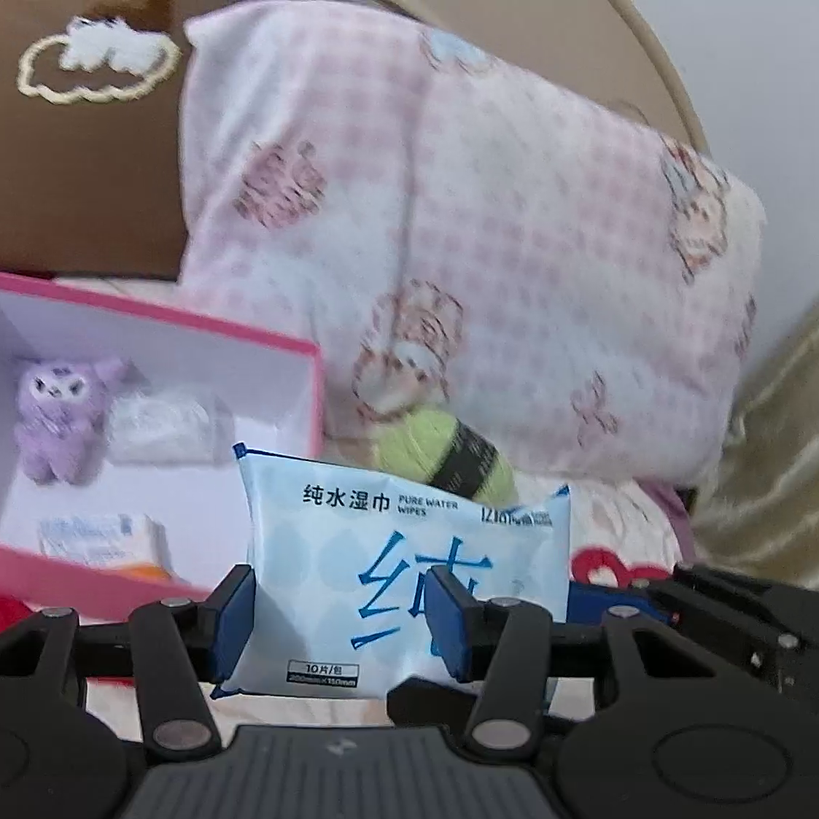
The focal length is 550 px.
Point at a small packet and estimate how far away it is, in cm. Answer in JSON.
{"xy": [346, 545], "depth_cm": 15.6}
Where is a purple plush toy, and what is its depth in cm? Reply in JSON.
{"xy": [62, 400], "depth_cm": 38.1}
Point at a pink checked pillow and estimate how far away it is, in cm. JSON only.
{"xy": [479, 241], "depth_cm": 44.0}
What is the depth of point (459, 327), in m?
0.473
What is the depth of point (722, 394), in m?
0.534
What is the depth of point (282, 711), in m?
0.348
